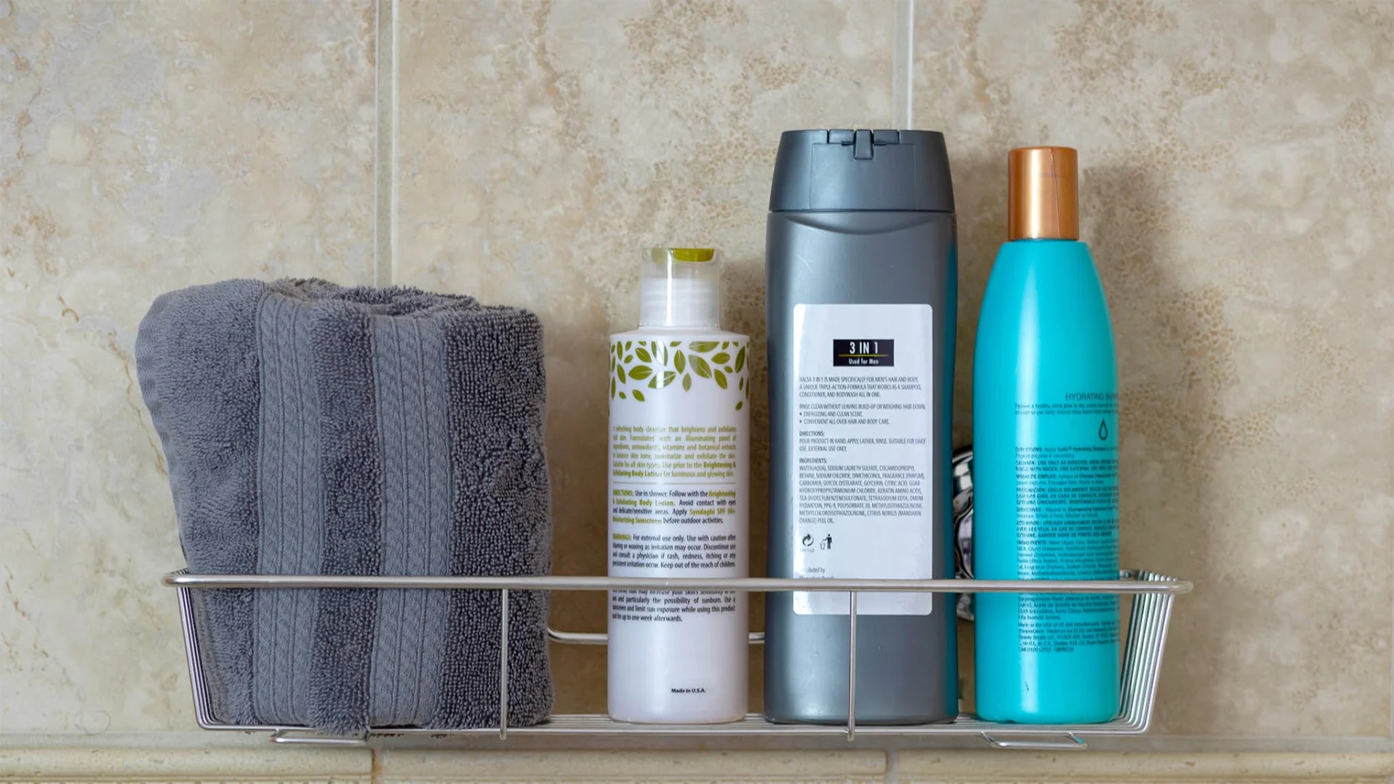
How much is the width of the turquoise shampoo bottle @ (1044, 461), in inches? About 2.0in, judging by the image.
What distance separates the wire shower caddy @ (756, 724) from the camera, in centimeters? 66.3cm, roughly.
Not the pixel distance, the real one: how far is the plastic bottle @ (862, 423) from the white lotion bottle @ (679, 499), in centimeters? Around 7.3cm, point to point.
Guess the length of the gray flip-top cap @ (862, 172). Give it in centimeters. Roughly 6.5cm.
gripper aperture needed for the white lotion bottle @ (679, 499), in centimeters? 5.1cm, roughly.
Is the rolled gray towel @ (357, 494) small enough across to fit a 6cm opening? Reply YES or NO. NO.
